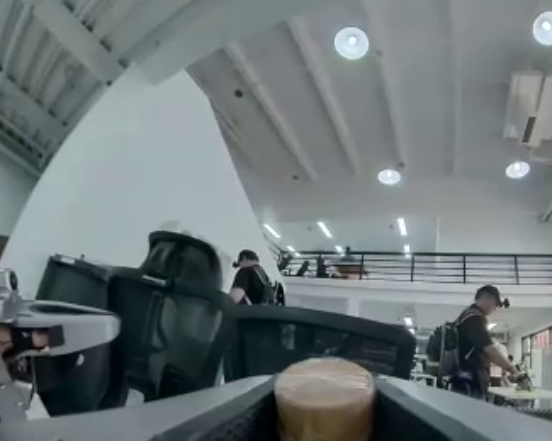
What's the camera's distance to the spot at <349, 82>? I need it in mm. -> Around 4652 millimeters.
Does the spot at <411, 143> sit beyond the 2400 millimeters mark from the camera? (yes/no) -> yes
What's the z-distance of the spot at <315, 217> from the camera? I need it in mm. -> 6922 millimeters.
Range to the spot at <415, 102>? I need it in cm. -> Estimated at 435.6 centimeters.
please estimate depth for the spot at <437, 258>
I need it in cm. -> The camera is 504.4 centimeters from the spot at <437, 258>.
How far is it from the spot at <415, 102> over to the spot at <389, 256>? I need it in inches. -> Looks like 140.2 inches.
